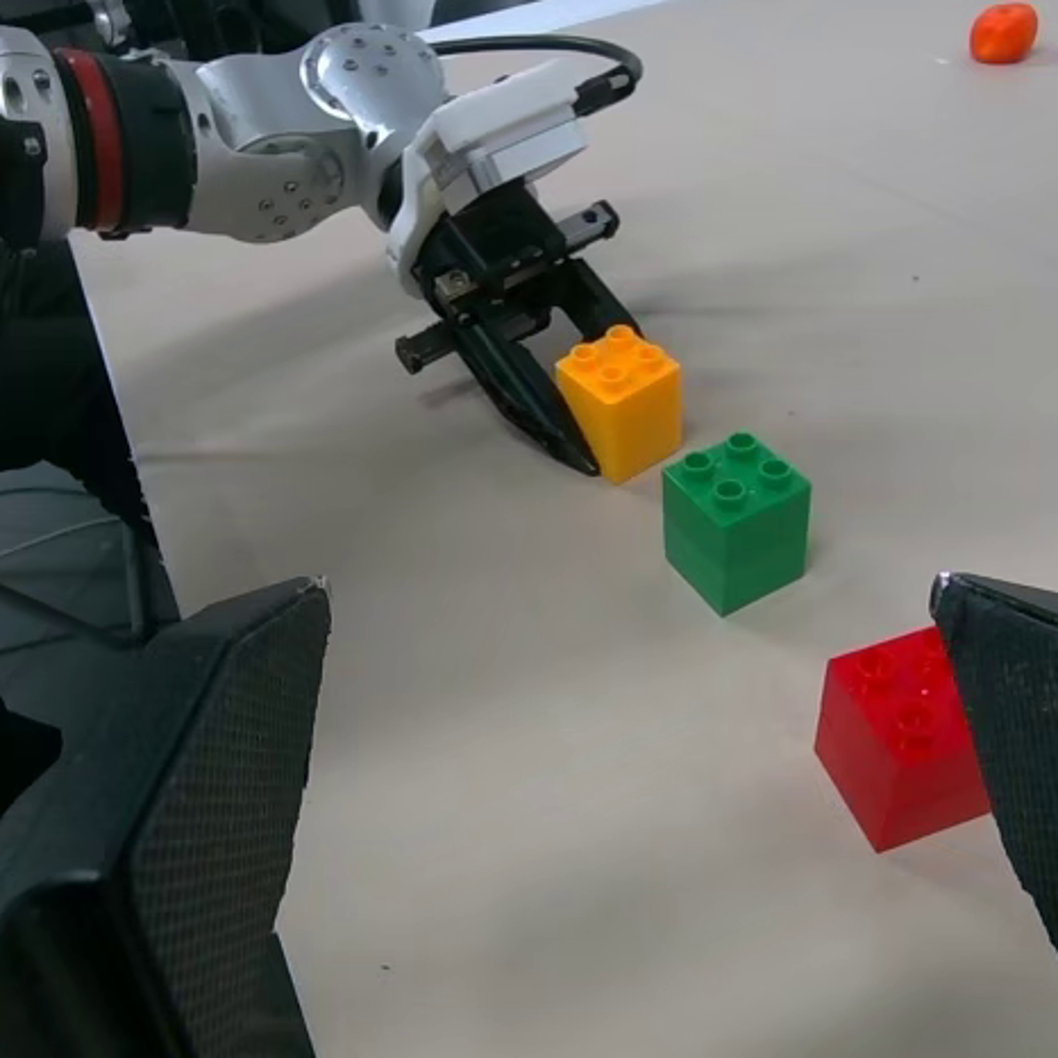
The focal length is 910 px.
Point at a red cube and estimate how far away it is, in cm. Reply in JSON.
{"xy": [904, 739], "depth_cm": 18.6}
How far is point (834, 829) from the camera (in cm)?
20.7
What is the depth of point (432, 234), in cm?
31.5
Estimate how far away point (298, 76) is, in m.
0.333
